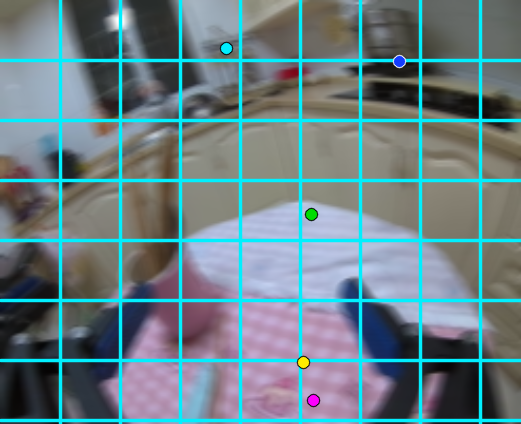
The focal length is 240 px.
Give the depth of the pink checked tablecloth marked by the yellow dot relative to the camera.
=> 0.212 m
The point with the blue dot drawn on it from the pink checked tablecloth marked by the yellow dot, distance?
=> 1.001 m
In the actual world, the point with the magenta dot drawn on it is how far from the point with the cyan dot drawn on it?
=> 1.938 m
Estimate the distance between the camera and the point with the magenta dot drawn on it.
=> 0.172 m
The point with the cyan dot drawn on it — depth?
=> 1.465 m
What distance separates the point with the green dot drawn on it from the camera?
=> 0.415 m
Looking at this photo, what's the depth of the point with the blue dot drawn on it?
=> 0.665 m
